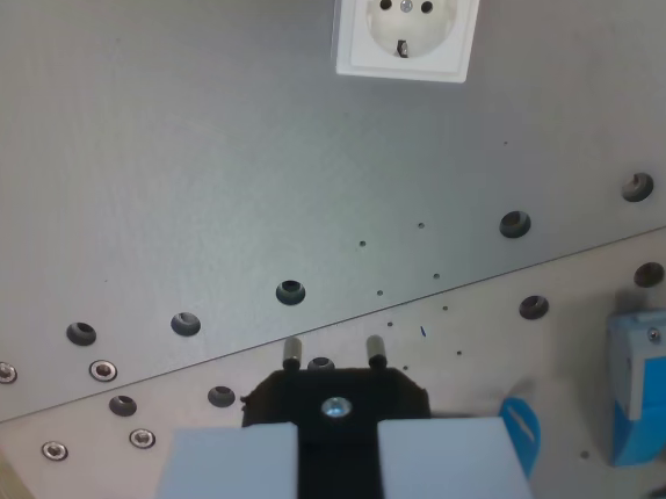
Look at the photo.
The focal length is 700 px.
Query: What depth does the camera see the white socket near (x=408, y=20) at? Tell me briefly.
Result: The white socket near (x=408, y=20) sits about 13.0 inches away.
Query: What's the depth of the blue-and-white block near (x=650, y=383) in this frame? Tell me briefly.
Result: The depth is 16.7 inches.
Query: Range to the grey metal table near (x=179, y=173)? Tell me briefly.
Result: Somewhere near 15.6 inches.
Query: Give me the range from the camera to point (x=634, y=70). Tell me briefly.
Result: Maybe 14.9 inches.
